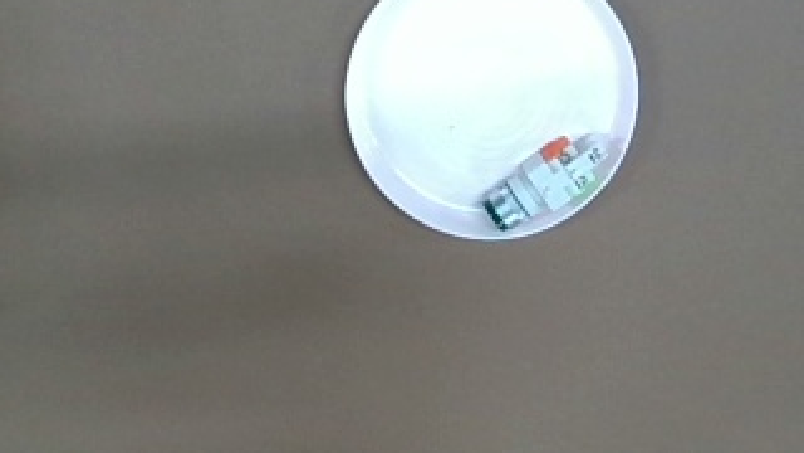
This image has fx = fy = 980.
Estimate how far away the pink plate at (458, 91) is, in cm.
62.3
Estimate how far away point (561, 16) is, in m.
0.619
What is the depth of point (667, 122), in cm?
63.3
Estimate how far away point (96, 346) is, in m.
0.658
